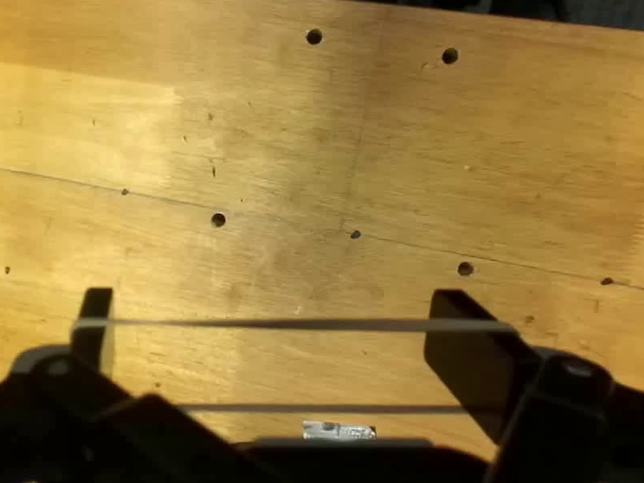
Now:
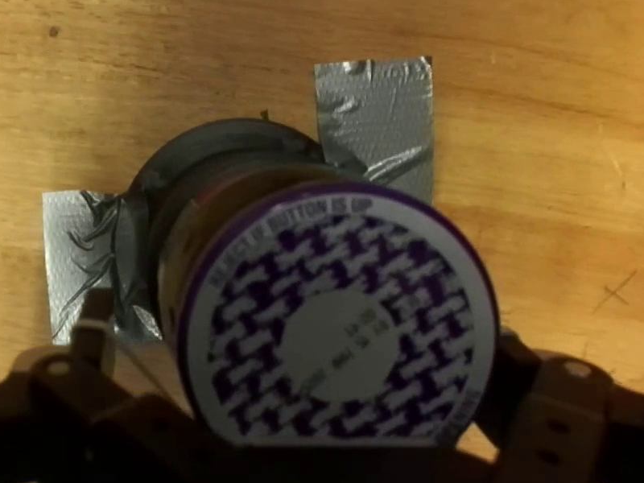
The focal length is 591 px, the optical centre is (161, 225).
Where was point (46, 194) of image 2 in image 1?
hidden
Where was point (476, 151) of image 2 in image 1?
hidden
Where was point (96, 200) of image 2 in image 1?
hidden
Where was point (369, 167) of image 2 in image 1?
hidden
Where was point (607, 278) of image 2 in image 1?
out of view
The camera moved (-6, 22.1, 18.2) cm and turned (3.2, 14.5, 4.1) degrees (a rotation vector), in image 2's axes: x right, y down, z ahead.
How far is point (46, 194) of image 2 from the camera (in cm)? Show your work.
Match in image 1: hidden, so can't triangulate
Estimated depth: about 25.1 cm
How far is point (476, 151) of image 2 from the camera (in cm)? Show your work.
Match in image 1: hidden, so can't triangulate
Estimated depth: about 25.4 cm
